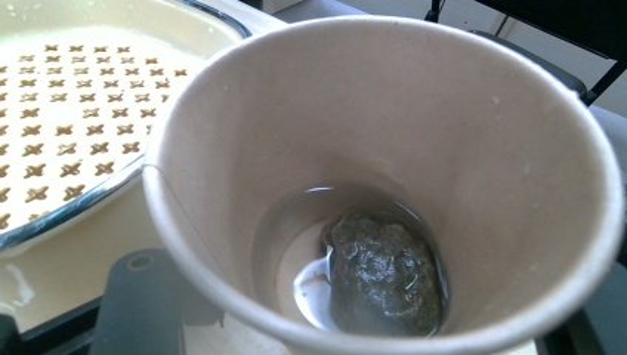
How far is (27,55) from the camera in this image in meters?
0.15

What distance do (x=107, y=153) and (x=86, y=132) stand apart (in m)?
0.02

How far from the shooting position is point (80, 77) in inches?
5.82

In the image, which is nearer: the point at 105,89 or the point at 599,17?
the point at 105,89

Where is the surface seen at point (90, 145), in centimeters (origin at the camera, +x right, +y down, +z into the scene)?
(-8.5, -1.2, 12.3)

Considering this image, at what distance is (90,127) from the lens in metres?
0.13

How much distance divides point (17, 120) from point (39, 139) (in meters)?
0.02

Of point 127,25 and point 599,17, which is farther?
point 599,17

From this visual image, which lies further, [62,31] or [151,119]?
[62,31]

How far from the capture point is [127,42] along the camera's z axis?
0.554ft

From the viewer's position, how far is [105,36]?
16.9cm

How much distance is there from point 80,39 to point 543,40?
139.1cm

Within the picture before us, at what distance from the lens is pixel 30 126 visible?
12.6cm

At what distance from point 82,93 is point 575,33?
2.868 feet

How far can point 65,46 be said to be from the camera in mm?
162

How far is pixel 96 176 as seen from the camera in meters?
0.12

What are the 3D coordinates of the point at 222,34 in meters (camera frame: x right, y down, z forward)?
(-0.043, -0.067, 0.151)
